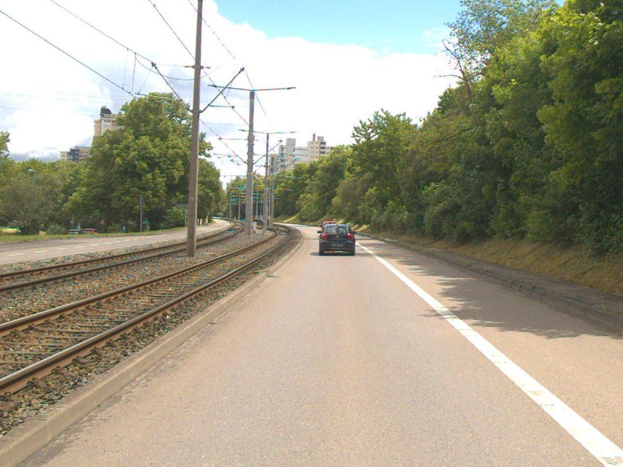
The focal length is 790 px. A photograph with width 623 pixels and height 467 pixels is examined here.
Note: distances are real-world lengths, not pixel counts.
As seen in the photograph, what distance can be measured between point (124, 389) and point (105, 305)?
8.16m

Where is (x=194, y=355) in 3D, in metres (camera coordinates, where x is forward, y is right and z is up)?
(9.22, -1.34, -1.34)

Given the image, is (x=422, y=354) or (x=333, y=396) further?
(x=422, y=354)

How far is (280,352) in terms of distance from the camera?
9.49 meters

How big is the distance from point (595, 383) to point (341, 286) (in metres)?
12.3

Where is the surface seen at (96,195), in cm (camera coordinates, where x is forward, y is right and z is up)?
(7720, -2050, 348)

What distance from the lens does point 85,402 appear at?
20.2ft

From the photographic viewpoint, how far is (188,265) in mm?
27548

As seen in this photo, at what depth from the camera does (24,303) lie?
1480 centimetres

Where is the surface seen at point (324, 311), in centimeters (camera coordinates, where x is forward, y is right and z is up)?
(1381, 23, -130)

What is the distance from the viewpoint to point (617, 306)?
1328 cm

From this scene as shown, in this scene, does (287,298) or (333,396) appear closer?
(333,396)

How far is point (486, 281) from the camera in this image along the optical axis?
71.9 ft

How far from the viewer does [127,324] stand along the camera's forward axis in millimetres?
12900

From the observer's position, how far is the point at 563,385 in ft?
24.5

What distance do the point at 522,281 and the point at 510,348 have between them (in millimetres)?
10244

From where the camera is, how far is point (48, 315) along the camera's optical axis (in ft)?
41.6

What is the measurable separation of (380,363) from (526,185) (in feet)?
72.0

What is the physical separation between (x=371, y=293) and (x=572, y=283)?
16.4 feet

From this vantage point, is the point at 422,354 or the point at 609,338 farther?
the point at 609,338

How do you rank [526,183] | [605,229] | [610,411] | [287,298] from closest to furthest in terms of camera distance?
[610,411], [287,298], [605,229], [526,183]

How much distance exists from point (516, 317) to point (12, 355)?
781 centimetres

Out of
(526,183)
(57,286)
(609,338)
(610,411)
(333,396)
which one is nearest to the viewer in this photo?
(610,411)
